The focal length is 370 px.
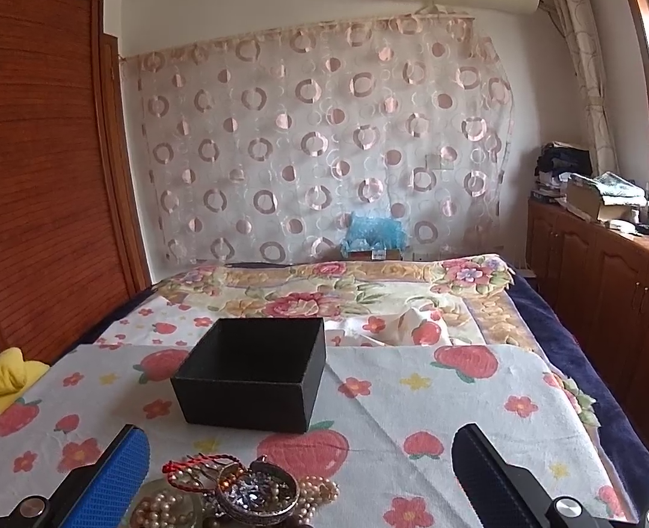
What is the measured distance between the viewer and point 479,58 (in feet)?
5.958

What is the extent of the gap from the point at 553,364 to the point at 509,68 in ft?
6.073

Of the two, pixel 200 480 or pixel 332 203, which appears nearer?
pixel 200 480

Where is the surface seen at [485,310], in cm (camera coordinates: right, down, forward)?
(52.9, 13.7, 112.7)

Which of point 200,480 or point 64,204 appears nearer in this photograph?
point 200,480

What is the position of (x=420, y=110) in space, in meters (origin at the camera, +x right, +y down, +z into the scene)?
(0.554, -0.899, 1.968)

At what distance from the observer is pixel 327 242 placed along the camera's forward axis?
2.270m

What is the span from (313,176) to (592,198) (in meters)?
1.513

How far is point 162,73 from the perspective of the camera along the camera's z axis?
199.5 centimetres

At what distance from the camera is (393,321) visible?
105.4cm

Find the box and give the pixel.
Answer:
[253, 374]

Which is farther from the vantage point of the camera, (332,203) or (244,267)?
(332,203)

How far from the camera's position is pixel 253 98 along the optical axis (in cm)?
202.8

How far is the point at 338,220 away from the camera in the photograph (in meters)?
2.230

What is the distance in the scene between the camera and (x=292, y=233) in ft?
7.412

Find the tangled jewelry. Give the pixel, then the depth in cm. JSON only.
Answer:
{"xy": [238, 507], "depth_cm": 19.8}

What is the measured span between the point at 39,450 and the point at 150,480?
0.162m

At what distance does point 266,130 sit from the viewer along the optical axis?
208.3 cm

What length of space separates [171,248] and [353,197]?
1237mm
